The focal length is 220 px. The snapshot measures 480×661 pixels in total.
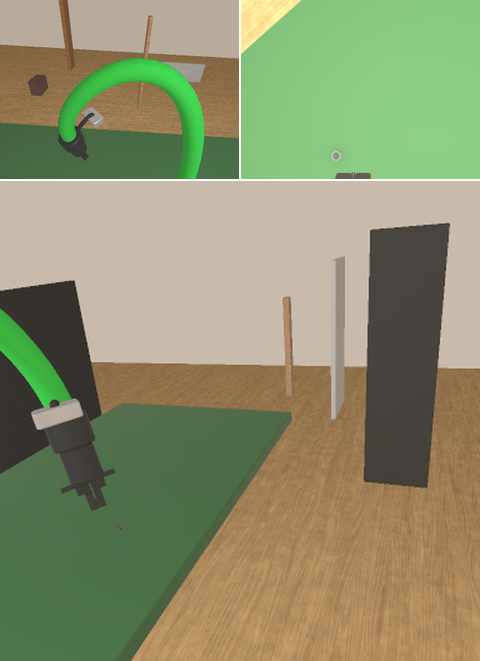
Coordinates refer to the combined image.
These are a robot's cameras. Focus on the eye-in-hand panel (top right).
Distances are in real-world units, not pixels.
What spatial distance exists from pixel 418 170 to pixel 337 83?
0.118 m

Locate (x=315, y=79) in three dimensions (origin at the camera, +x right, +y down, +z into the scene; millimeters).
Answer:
(-47, -10, 238)

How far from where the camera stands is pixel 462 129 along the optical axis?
0.208 meters

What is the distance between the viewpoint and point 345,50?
240mm

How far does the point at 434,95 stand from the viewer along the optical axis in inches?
8.57

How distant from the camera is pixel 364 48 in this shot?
0.238 meters

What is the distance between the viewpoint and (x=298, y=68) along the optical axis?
0.244 m

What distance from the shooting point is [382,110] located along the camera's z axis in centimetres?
22.2

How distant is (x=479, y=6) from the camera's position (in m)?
0.229

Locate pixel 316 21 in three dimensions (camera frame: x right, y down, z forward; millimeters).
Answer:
(-48, -73, 251)

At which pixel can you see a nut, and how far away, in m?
[333,155], 0.217 m

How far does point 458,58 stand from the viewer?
22.2 centimetres
